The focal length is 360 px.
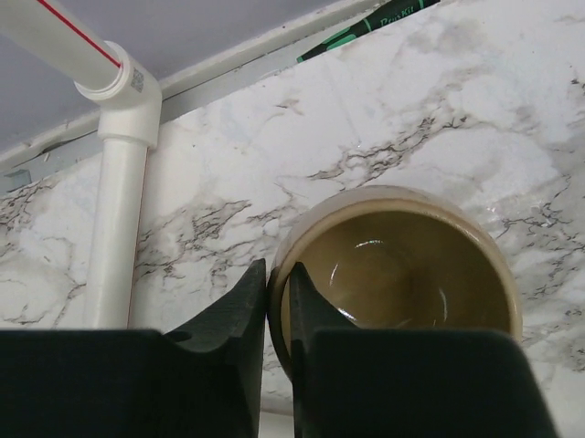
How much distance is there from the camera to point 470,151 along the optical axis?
212 mm

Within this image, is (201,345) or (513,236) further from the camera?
(513,236)

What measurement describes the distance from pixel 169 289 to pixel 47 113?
139 millimetres

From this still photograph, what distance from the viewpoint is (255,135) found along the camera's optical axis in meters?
0.23

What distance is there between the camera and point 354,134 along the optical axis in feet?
0.73

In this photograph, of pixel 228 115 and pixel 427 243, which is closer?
pixel 427 243

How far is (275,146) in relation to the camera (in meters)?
0.23

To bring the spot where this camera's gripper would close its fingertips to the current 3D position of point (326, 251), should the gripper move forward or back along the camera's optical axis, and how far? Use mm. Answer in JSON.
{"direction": "forward", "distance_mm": 23}

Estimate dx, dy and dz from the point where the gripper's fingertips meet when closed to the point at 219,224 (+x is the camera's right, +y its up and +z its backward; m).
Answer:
(-0.041, 0.018, -0.078)

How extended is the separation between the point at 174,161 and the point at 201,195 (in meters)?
0.03

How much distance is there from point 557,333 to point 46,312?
31.6cm

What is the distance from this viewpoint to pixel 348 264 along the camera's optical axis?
0.584 ft

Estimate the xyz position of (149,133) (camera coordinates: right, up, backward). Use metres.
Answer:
(-0.090, 0.055, -0.219)

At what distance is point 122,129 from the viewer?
20.8cm

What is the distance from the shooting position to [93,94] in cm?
19.2

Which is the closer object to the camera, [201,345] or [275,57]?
[201,345]

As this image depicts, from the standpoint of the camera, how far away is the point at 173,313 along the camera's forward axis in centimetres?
22.6

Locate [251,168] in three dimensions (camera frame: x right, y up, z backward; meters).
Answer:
(-0.028, 0.035, -0.227)

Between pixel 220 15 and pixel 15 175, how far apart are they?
0.18 meters

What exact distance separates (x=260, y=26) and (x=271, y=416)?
239 millimetres

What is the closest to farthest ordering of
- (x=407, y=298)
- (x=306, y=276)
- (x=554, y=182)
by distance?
(x=306, y=276), (x=407, y=298), (x=554, y=182)

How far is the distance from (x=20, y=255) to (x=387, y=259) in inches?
9.55

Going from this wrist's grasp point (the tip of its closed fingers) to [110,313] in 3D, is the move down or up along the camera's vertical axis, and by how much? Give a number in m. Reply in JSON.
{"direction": "down", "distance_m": 0.033}

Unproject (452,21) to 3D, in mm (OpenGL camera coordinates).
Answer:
(97, 125, -219)

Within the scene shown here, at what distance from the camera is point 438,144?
0.21 m

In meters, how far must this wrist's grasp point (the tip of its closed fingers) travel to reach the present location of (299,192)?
0.08

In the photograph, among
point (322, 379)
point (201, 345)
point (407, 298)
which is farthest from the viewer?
point (407, 298)
